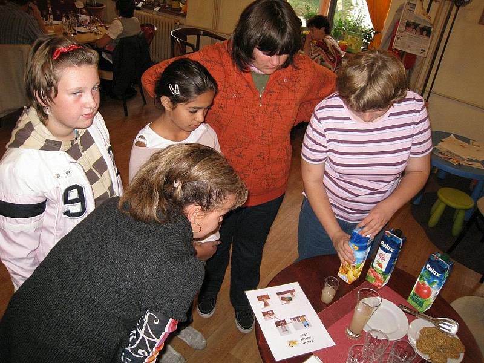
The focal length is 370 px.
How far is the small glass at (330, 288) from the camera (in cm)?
137.6
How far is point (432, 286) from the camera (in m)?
1.29
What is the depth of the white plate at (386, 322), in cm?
130.9
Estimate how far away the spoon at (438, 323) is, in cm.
129.7
